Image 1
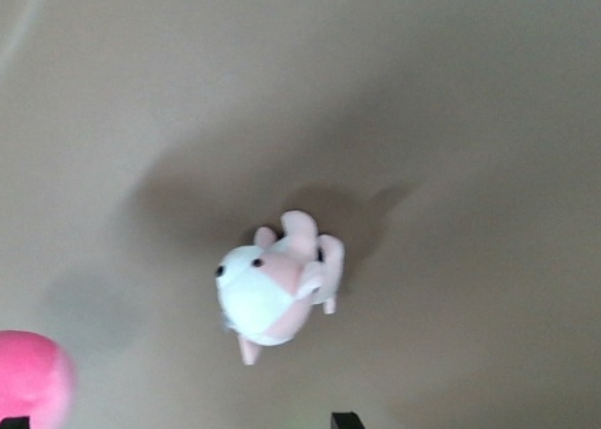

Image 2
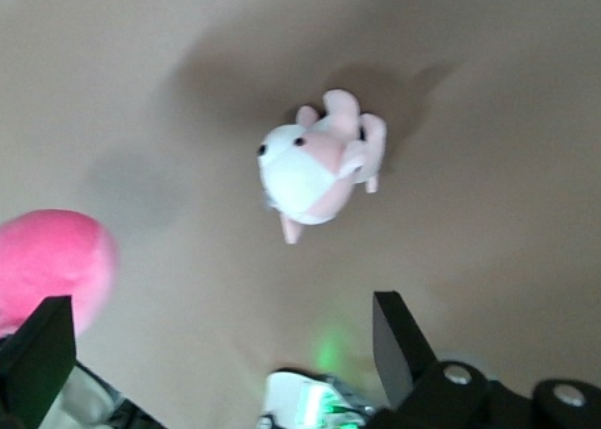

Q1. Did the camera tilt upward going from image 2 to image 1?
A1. Yes

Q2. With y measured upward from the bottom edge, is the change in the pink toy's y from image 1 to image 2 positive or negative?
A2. Positive

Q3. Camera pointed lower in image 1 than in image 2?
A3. No

